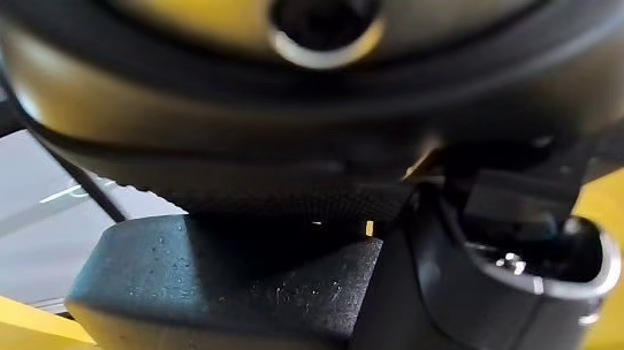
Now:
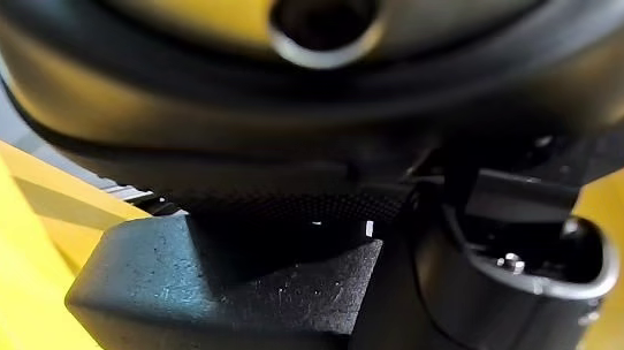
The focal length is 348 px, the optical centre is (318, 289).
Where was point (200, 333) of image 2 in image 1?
on the gripper
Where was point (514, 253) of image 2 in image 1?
on the gripper
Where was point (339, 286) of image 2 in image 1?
moved
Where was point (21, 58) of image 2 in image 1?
on the gripper
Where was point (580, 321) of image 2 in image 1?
on the gripper
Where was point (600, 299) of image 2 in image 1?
on the gripper
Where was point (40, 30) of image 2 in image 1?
on the gripper
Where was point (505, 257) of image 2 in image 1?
on the gripper
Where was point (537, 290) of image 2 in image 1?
on the gripper
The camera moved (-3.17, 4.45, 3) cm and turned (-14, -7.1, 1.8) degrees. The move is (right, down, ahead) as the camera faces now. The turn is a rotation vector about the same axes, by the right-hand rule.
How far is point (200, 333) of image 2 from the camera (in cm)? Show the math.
Same point in image 1: it moves with the camera, so can't triangulate
Depth: about 7.2 cm
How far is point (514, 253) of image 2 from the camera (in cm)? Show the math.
Same point in image 1: it moves with the camera, so can't triangulate
Depth: about 5.5 cm
